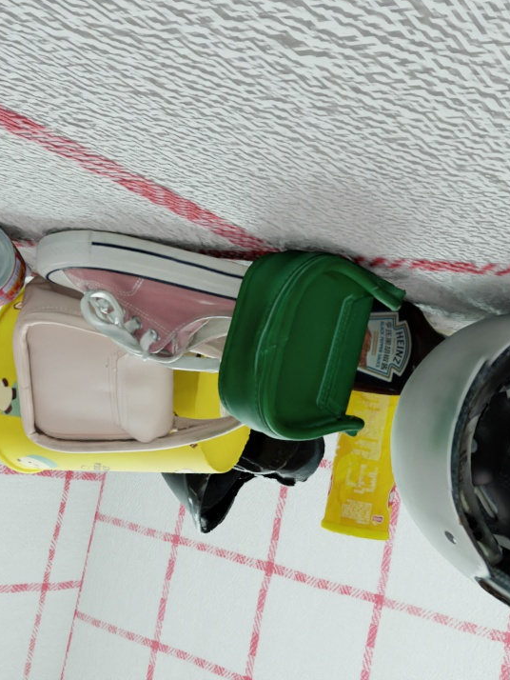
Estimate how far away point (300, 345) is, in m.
0.57
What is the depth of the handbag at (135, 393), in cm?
82.2
